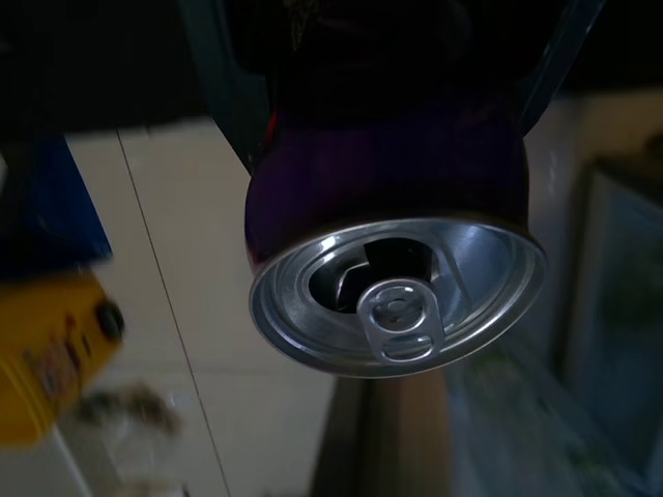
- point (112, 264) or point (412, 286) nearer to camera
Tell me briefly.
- Point (412, 286) is closer to the camera.
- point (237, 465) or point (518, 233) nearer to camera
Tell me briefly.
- Point (518, 233) is closer to the camera.
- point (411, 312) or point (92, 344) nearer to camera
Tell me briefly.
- Point (411, 312) is closer to the camera.
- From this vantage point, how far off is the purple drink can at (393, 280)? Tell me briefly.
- I'd estimate 61 mm.
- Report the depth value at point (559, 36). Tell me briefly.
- It's 60 mm away.
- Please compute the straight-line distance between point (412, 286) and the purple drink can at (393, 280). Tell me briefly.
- That's roughly 3 mm.
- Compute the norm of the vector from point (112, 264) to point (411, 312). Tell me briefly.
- It's about 832 mm.
